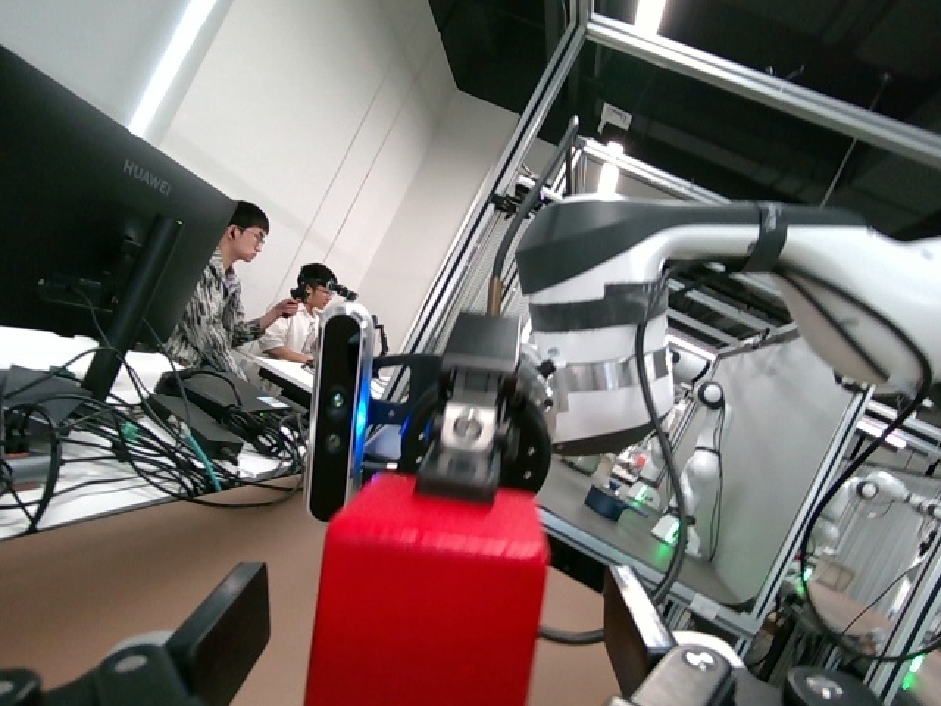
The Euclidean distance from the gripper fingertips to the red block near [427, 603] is 2 in.
